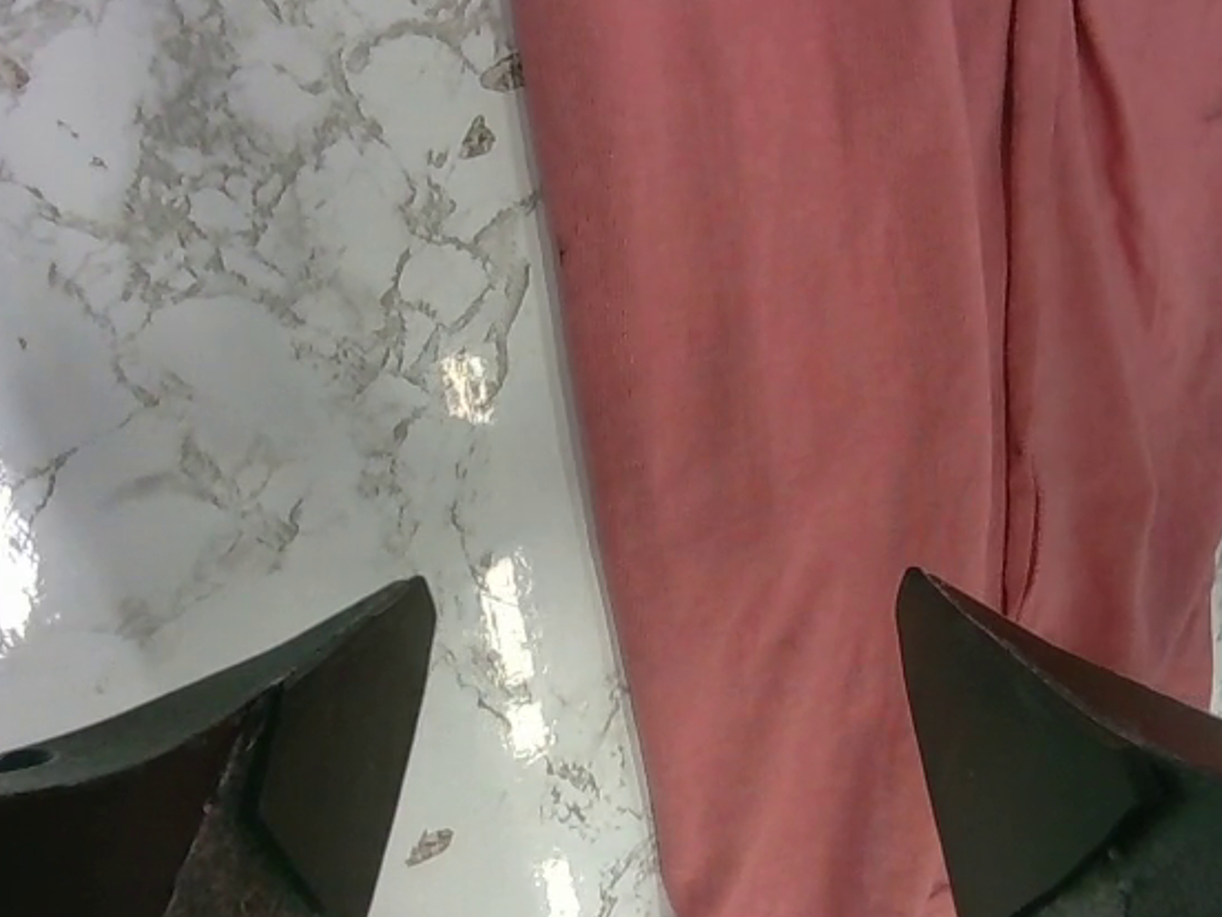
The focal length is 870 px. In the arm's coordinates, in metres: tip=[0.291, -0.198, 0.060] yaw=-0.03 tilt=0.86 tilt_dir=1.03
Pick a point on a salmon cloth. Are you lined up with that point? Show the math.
Salmon cloth: at (895, 211)
Going straight down, the gripper lands at: (550, 545)
Error right in the image ≈ 0.092 m
Error up in the image ≈ 0.077 m
Image right, in the arm's axes = (cos(yaw), sin(yaw)) = (cos(-0.03), sin(-0.03)) = (1.000, -0.030)
Image up, in the arm's axes = (-sin(yaw), cos(yaw)) = (0.030, 1.000)
Move = error right × image right + error up × image up = 0.092 × (1.000, -0.030) + 0.077 × (0.030, 1.000) = (0.094, 0.074) m
Target = tip + move = (0.291, -0.198) + (0.094, 0.074) = (0.385, -0.124) m
Distance to move = √(0.094² + 0.074²) = 0.120 m
Lined up (within 0.02 m)? 0.120 ≥ 0.02, so no
